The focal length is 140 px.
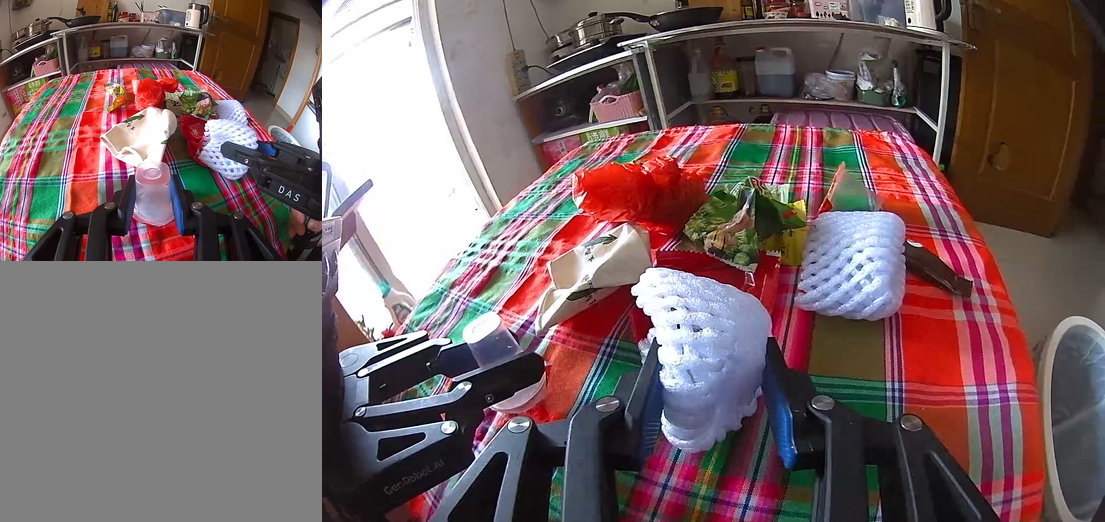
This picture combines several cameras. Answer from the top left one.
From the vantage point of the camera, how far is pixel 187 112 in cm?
20.2

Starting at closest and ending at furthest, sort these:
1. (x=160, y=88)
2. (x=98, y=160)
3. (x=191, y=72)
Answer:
(x=98, y=160) < (x=160, y=88) < (x=191, y=72)

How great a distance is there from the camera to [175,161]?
172mm

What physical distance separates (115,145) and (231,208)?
159 millimetres

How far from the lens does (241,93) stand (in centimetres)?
149.5

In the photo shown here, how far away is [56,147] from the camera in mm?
159

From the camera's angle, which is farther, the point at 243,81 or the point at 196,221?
the point at 243,81

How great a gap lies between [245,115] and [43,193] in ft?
1.032

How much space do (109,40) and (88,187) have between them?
1.285 meters

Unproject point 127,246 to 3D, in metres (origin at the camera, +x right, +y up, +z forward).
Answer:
(-0.028, -0.100, 0.088)

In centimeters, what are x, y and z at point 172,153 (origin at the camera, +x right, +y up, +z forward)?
(1.5, -3.0, 18.1)

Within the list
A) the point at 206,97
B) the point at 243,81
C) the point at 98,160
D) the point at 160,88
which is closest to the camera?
the point at 98,160

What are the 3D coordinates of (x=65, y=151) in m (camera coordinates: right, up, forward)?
(-0.130, -0.027, 0.156)

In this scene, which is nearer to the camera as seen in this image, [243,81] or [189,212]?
[189,212]

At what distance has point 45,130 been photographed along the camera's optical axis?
0.590ft

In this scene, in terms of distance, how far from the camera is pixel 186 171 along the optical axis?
0.536ft

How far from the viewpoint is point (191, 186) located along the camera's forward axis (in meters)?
0.148

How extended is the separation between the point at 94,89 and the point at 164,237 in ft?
1.070

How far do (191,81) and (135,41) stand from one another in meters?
1.095

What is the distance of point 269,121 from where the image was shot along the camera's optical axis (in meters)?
1.482

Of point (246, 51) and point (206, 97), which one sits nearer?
point (206, 97)

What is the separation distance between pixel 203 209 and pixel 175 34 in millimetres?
1527

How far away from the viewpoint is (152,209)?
0.339 ft
